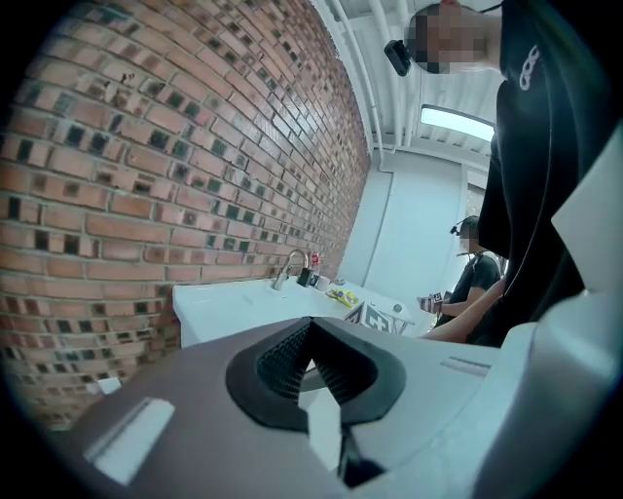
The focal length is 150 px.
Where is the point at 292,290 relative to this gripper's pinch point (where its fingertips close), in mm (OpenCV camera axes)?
(-132, 218, 777)

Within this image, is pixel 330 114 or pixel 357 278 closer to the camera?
pixel 330 114

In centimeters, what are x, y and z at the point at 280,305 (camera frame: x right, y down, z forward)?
(-15.2, 28.0, 67.1)

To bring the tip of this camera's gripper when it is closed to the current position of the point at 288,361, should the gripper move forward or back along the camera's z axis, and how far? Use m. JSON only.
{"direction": "back", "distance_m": 0.034}

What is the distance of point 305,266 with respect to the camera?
1083 millimetres

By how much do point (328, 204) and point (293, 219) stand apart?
1.468 ft

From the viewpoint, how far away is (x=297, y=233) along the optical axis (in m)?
0.916

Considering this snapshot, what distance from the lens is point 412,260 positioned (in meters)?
1.643

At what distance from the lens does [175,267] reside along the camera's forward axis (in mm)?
371

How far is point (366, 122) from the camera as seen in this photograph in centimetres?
131.3

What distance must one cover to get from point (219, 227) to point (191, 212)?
0.114 metres

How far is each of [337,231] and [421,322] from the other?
1.611 m

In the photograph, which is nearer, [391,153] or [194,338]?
[194,338]

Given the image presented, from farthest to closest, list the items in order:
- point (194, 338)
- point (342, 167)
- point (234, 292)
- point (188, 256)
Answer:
point (342, 167) > point (234, 292) > point (188, 256) > point (194, 338)

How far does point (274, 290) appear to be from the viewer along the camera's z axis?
77.7 cm

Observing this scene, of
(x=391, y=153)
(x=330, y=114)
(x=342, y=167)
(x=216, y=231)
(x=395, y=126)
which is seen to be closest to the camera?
(x=216, y=231)

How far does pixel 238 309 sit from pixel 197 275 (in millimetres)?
200

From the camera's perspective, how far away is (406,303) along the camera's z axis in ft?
5.348

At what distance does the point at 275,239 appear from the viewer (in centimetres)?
76.1

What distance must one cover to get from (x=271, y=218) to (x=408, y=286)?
181.7 centimetres

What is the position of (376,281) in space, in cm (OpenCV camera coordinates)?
(84.1, 44.7, 182.4)

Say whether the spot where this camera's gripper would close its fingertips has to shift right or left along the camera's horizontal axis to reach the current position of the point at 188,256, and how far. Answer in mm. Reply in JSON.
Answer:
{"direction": "left", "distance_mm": 419}

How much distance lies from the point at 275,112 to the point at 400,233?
183.6cm

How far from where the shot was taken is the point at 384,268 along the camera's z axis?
1.792 m

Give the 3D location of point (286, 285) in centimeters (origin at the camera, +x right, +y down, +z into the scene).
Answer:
(-16.4, 24.1, 91.1)

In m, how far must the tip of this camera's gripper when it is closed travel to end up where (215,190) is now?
0.513

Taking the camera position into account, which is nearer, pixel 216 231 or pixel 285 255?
pixel 216 231
